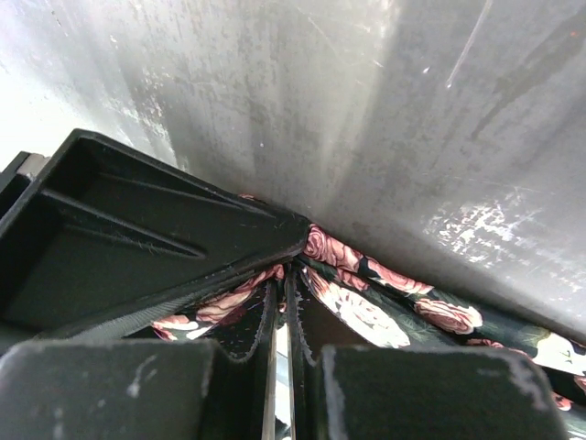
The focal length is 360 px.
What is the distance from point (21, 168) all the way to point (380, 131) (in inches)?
4.39

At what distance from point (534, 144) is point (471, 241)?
32 mm

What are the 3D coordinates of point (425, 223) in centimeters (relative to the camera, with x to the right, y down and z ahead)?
(3.5, 0.0, 9.5)

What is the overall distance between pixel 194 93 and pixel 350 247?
0.068m

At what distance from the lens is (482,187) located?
0.077m

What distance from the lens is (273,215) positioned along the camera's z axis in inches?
4.76

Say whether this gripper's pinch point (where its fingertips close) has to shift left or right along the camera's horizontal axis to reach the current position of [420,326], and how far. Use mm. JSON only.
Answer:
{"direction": "right", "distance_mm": 44}

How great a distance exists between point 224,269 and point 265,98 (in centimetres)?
5.1

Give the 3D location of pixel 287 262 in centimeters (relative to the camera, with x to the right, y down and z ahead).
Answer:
(-0.2, 1.4, 12.8)

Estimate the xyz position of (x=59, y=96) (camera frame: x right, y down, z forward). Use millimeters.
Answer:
(-104, -56, 158)

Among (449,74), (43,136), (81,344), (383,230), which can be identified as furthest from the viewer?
(43,136)

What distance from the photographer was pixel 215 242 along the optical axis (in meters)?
0.113

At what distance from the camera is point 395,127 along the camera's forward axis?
7.8cm

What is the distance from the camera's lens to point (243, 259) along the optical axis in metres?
0.111

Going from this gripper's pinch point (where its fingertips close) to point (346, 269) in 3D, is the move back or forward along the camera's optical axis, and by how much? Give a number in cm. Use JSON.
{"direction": "back", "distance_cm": 2.9}

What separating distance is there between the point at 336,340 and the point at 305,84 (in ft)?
0.187

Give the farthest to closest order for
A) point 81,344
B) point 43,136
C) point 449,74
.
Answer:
point 43,136
point 449,74
point 81,344

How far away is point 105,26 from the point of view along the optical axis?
0.104 meters

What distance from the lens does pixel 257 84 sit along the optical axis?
0.090 m

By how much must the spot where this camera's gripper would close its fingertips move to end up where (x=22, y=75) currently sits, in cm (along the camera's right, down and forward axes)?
(-12.0, -8.8, 1.4)

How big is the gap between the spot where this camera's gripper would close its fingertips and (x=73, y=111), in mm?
120

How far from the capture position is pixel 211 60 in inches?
3.61

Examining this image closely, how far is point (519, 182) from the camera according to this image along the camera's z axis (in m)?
0.071

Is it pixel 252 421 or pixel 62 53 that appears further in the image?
pixel 62 53

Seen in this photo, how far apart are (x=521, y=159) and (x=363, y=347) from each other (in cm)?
5.5

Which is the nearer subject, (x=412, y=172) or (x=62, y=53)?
(x=412, y=172)
